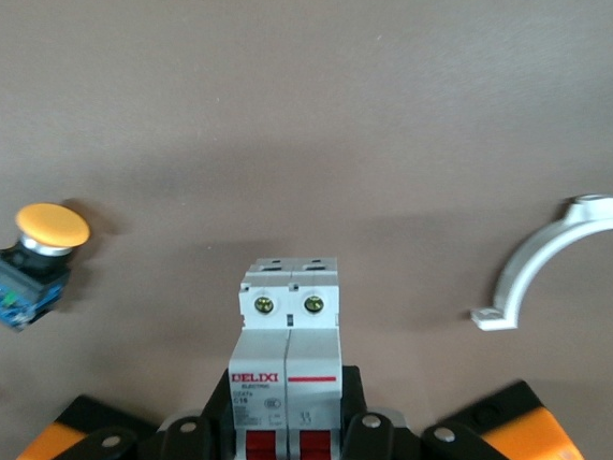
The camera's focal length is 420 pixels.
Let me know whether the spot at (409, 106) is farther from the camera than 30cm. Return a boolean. false
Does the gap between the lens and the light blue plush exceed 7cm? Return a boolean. I can't tell, because I don't see any light blue plush.
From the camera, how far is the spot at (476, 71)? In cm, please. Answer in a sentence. In this image, the depth of the spot at (476, 71) is roughly 23.9cm.
